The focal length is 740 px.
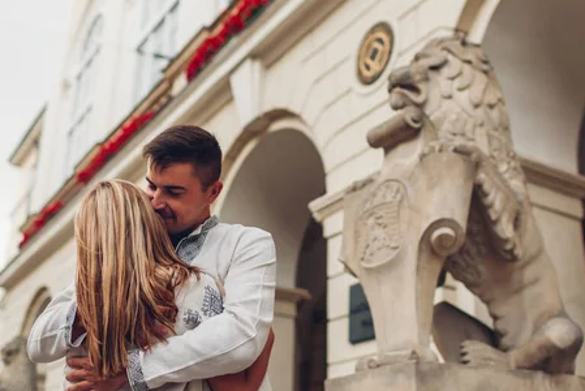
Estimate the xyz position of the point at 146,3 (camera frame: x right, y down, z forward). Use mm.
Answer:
(-2888, -3801, 14644)

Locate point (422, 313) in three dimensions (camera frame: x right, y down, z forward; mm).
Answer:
(539, 488, 3058)

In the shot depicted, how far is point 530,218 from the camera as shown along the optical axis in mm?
3471

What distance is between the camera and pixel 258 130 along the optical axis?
27.4 ft

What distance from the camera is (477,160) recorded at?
3.25 meters

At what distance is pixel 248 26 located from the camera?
8384 millimetres

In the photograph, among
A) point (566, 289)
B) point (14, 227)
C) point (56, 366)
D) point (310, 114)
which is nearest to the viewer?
point (566, 289)

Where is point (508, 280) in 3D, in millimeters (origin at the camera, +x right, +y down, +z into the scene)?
(1000, 395, 3422)

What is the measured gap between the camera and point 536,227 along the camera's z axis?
11.5 feet

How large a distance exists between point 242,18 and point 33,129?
49.3ft

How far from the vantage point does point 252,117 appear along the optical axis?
8155mm

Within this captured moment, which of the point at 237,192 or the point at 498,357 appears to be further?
the point at 237,192

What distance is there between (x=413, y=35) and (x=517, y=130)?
1.21 m

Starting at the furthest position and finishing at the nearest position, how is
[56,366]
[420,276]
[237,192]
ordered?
1. [56,366]
2. [237,192]
3. [420,276]

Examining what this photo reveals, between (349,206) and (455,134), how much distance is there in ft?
1.92

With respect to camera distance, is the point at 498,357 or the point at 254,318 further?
the point at 498,357

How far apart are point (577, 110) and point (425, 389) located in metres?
3.83

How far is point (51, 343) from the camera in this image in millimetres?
1564

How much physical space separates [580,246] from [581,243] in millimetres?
80

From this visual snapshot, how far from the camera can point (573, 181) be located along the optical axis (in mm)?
5577

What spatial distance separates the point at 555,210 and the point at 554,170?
0.99 feet

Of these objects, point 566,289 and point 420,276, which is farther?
point 566,289

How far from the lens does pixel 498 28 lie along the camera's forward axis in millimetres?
5640
